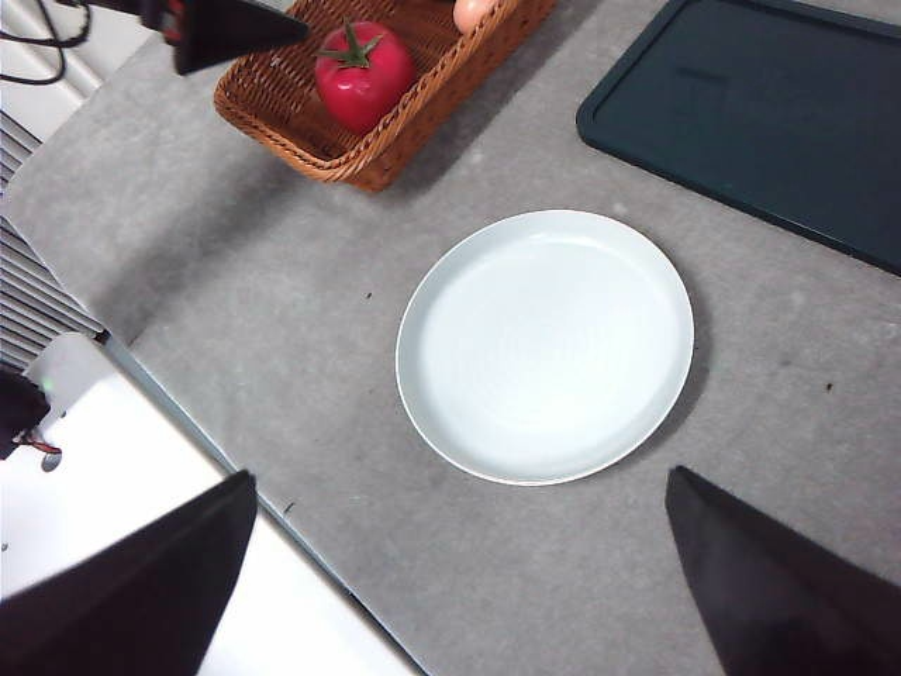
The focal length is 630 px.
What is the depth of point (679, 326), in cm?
37.2
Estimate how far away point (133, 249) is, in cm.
58.3
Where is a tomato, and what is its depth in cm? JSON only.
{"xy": [363, 64], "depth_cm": 46.5}
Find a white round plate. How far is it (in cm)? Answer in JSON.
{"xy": [545, 338], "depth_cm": 40.4}
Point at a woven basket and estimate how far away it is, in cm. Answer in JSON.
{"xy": [268, 97], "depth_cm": 56.7}
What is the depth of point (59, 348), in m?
0.552
